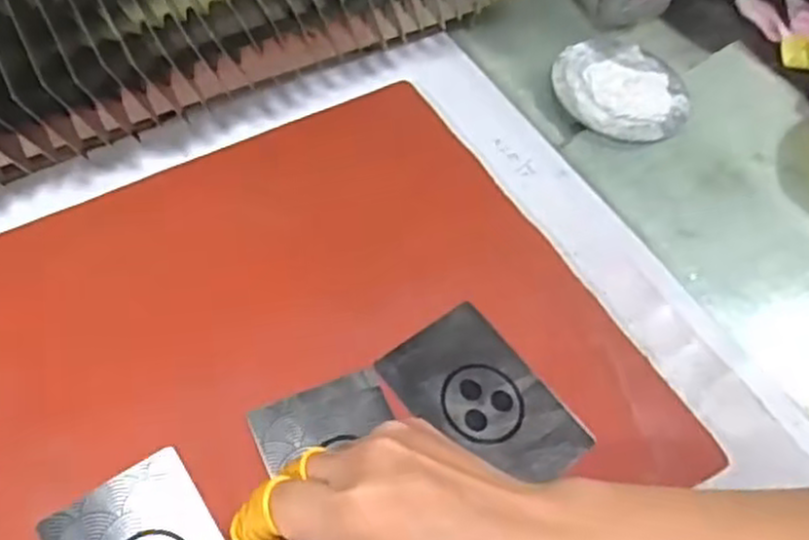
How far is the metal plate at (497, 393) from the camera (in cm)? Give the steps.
Edge pixels: (418, 331), (552, 479)
Physical size ≈ 9.2 cm
Size in the image = √((552 − 418)² + (479 − 331)²) = 200 px
Focal length ≈ 780 px
Distance from the camera = focal length × physical size / size in the image = 780 × 9.2 / 200 = 35.9 cm
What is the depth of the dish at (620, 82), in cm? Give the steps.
Edge pixels: (552, 89), (686, 89)
Physical size ≈ 8.5 cm
Size in the image = 686 − 552 = 134 px
Distance from the camera = focal length × physical size / size in the image = 780 × 8.5 / 134 = 49.5 cm
